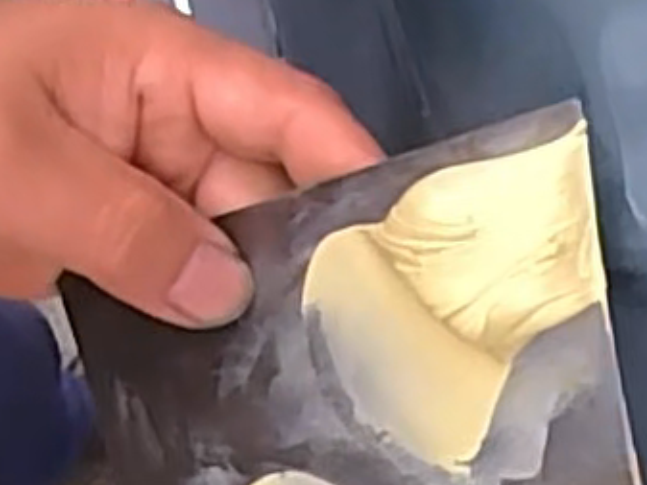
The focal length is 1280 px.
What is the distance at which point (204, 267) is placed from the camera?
26.3 centimetres

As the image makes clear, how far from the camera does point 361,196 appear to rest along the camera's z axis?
25.1 centimetres

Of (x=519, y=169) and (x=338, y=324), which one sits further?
(x=338, y=324)

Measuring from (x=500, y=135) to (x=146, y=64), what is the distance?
7.4 cm

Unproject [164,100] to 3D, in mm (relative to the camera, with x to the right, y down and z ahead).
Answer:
(-31, -28, 258)

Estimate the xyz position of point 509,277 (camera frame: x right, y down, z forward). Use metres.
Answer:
(0.033, 0.006, 0.225)

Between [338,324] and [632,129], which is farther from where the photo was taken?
[632,129]

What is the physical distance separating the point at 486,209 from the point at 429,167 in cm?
1.7

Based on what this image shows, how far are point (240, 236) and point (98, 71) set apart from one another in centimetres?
4.4

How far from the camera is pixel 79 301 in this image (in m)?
0.303

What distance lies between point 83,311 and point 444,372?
9.7cm

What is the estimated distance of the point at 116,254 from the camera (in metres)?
0.254

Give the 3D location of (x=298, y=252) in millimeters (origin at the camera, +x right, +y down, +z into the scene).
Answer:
(-5, 2, 262)

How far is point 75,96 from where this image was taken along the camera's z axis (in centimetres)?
25.9

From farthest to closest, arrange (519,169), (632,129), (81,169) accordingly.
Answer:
(632,129)
(81,169)
(519,169)

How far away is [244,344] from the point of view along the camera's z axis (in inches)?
10.84

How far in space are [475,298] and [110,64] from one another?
8.8 centimetres

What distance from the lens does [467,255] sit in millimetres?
226

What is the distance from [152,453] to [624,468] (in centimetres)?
11.5

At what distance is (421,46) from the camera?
1.129ft

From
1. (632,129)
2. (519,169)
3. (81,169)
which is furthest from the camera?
(632,129)

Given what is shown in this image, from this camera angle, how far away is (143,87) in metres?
0.258
